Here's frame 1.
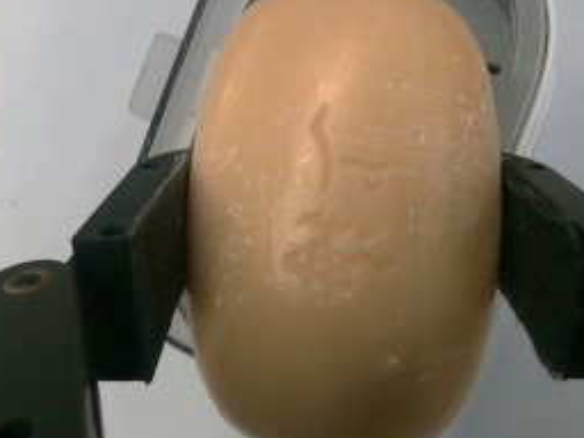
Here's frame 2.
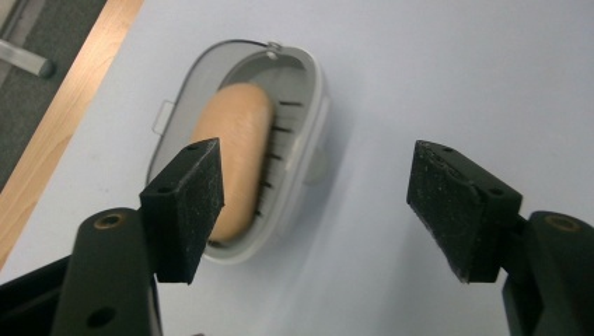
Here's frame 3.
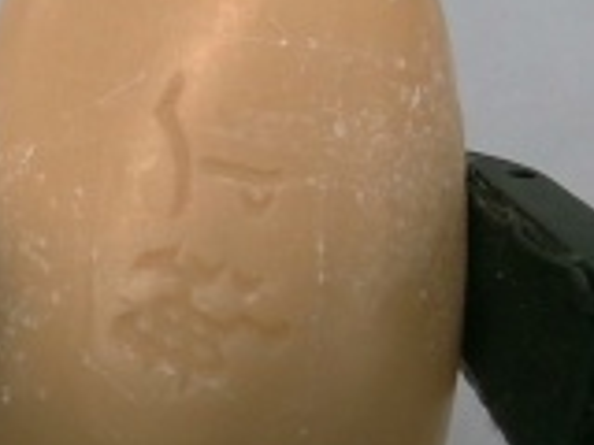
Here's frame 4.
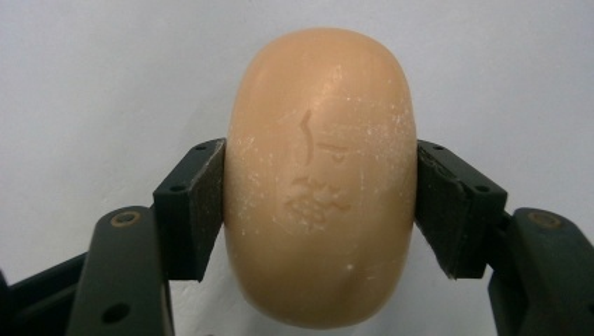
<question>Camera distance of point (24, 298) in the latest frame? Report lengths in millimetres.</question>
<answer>62 millimeters.</answer>
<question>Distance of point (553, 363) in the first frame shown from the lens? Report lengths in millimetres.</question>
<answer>80 millimeters.</answer>
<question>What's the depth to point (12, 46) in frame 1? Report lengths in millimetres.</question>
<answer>201 millimeters.</answer>
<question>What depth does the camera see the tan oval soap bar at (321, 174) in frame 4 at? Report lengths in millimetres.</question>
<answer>79 millimeters.</answer>
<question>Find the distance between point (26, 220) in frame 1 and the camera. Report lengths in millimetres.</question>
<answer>198 millimeters.</answer>
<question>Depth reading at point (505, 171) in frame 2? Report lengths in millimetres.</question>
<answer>190 millimeters.</answer>
